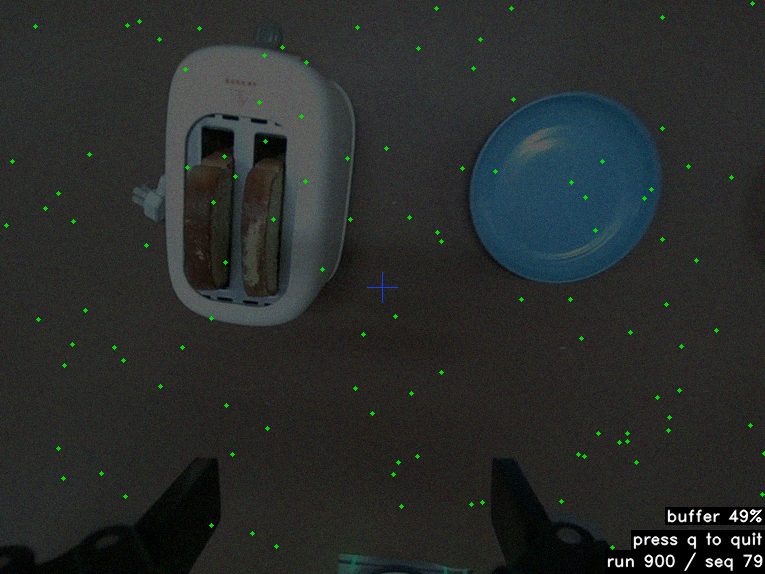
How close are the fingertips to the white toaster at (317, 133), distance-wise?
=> The distance from the fingertips to the white toaster at (317, 133) is 0.27 meters.
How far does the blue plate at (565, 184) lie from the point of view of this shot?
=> The blue plate at (565, 184) lies at roughly 0.50 meters from the camera.
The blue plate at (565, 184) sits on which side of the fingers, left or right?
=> For alignment with the blue plate at (565, 184), the direction of travel is right.
